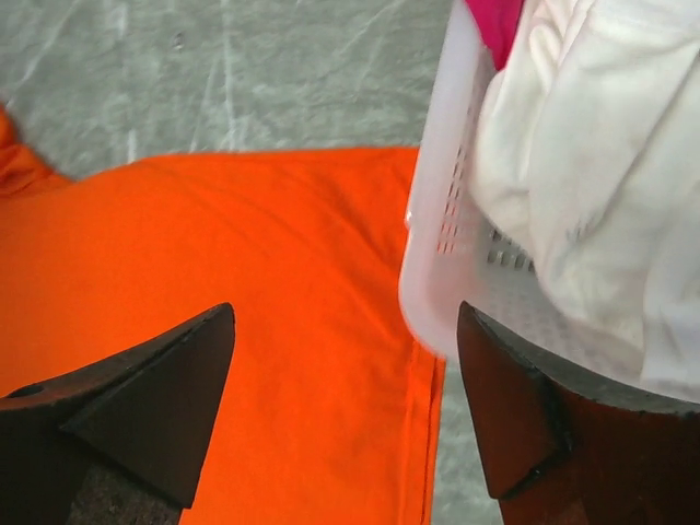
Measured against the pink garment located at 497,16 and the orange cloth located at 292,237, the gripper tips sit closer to the pink garment.
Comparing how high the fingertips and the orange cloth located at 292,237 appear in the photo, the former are lower.
